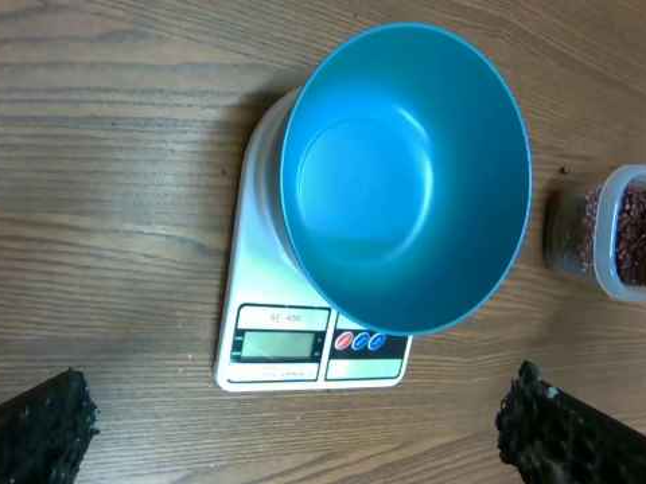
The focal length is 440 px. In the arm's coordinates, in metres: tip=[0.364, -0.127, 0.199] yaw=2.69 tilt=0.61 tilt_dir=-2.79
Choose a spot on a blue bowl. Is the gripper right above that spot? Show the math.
Blue bowl: at (405, 175)
Going straight down, the gripper lands at: (165, 284)
Offset right in the image ~ 0.155 m
Offset up in the image ~ 0.075 m
Image right, in the arm's axes = (cos(yaw), sin(yaw)) = (cos(2.69), sin(2.69)) = (-0.900, 0.436)
Image up, in the arm's axes = (-sin(yaw), cos(yaw)) = (-0.436, -0.900)
Move = offset right * image right + offset up * image up = 0.155 * (-0.900, 0.436) + 0.075 * (-0.436, -0.900) = (-0.172, 0.000) m
Goal = tip + move = (0.364, -0.127) + (-0.172, 0.000) = (0.192, -0.127) m
Distance to move = sqrt((-0.172)**2 + 0.000**2) = 0.172 m
Lined up (within 0.02 m)? 0.172 >= 0.02, so no
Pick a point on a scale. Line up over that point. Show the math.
Scale: at (295, 347)
Going straight down, the gripper lands at: (165, 284)
Offset right in the image ~ 0.084 m
Offset up in the image ~ -0.046 m
Image right, in the arm's axes = (cos(yaw), sin(yaw)) = (cos(2.69), sin(2.69)) = (-0.900, 0.436)
Image up, in the arm's axes = (-sin(yaw), cos(yaw)) = (-0.436, -0.900)
Move = offset right * image right + offset up * image up = 0.084 * (-0.900, 0.436) + (-0.046) * (-0.436, -0.900) = (-0.056, 0.078) m
Goal = tip + move = (0.364, -0.127) + (-0.056, 0.078) = (0.308, -0.049) m
Distance to move = sqrt((-0.056)**2 + 0.078**2) = 0.096 m
Already lined up (within 0.02 m)? 0.096 >= 0.02, so no
